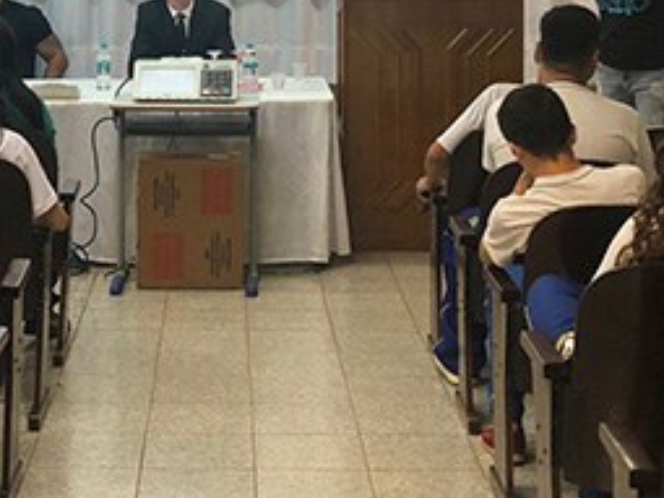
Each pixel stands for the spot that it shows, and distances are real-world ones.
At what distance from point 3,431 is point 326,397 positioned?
4.27 ft

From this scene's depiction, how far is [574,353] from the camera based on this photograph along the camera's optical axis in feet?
12.1

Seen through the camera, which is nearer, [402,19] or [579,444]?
[579,444]

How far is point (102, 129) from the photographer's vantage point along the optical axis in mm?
7881

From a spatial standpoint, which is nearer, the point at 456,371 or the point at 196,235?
the point at 456,371

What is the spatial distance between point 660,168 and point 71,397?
2.62m

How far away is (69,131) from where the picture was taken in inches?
309

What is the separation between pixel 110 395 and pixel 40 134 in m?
1.06

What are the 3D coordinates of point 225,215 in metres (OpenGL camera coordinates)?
(-0.40, 0.13, -7.56)

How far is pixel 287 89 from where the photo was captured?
8038 mm

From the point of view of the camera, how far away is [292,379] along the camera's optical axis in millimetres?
6152

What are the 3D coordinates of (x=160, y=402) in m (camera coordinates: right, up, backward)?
(-0.50, -0.45, -5.84)

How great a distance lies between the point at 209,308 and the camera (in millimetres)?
7228

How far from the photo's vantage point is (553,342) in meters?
3.96

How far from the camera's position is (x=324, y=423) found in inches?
222

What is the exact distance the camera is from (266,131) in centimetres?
779

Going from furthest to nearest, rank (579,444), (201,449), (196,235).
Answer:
(196,235), (201,449), (579,444)

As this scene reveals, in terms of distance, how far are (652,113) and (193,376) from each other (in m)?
2.10

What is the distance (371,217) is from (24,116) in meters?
1.99

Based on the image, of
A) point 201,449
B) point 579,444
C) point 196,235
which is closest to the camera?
point 579,444

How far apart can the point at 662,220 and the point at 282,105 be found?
13.8ft

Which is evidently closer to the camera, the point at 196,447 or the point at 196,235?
the point at 196,447

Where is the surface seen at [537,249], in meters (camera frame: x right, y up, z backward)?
(0.44, 0.00, -4.33)
